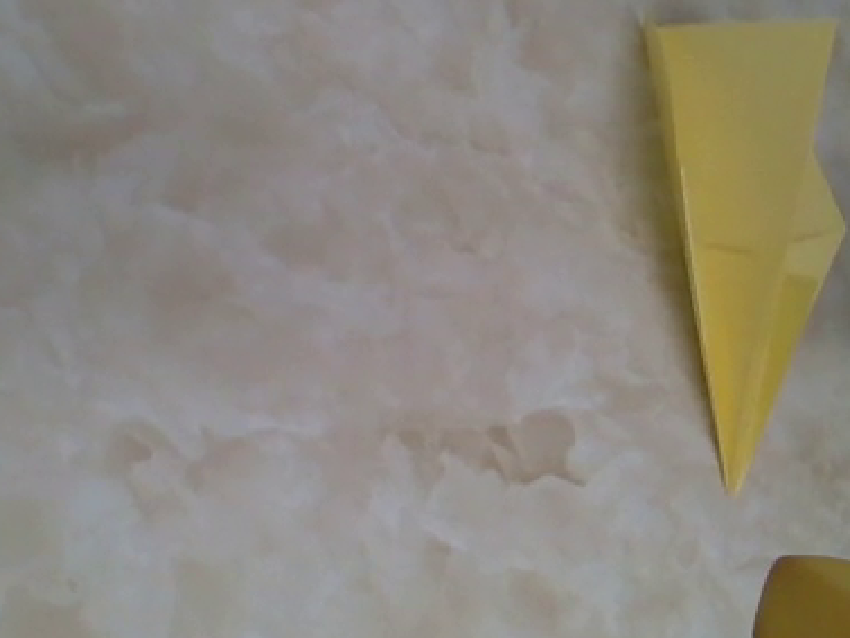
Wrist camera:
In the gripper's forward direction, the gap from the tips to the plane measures 10.5 inches.
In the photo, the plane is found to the right of the gripper.
